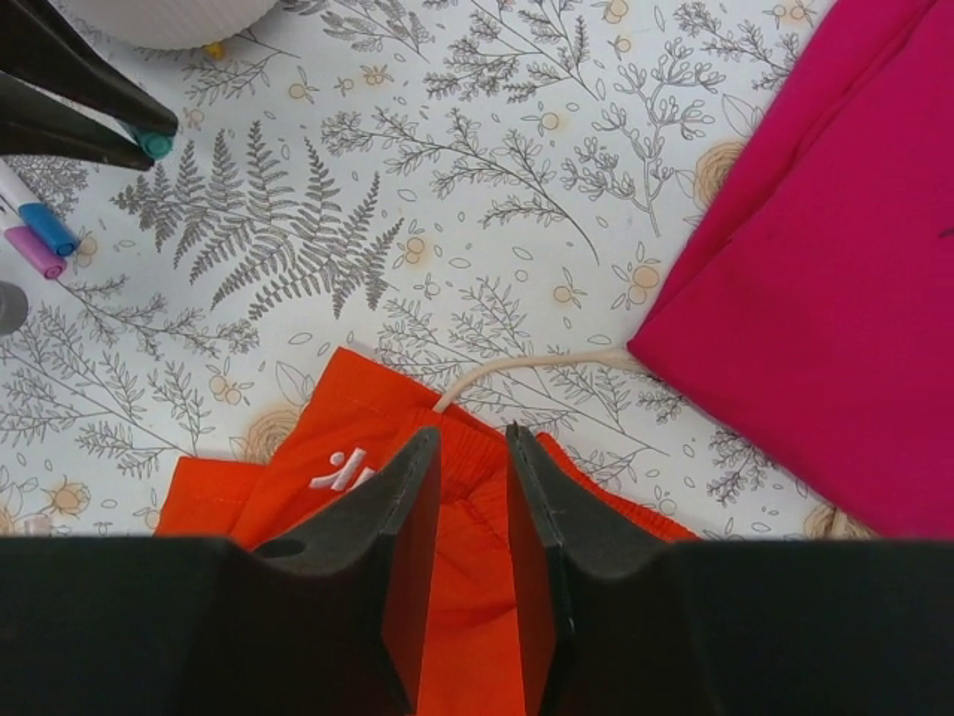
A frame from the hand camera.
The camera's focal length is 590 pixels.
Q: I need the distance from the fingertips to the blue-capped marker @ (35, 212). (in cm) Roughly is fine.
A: ~30 cm
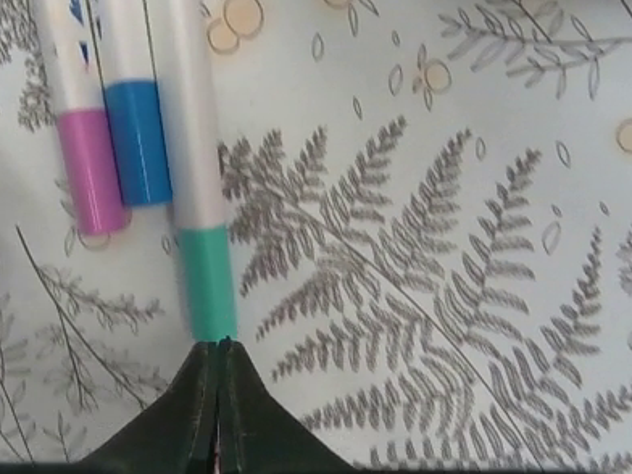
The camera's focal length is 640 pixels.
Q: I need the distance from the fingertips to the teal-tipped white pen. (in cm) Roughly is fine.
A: ~6 cm
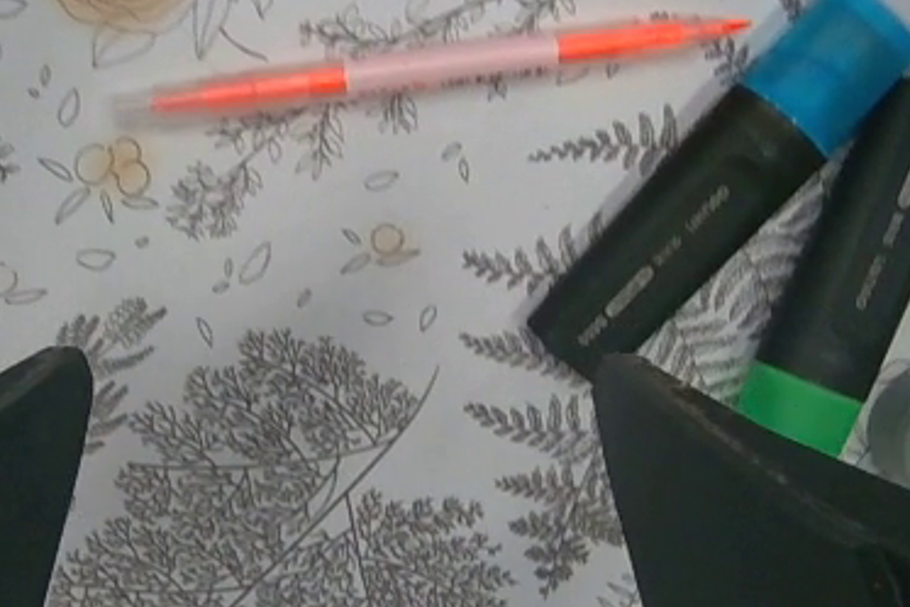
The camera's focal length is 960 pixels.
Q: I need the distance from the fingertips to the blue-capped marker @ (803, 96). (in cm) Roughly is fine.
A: ~13 cm
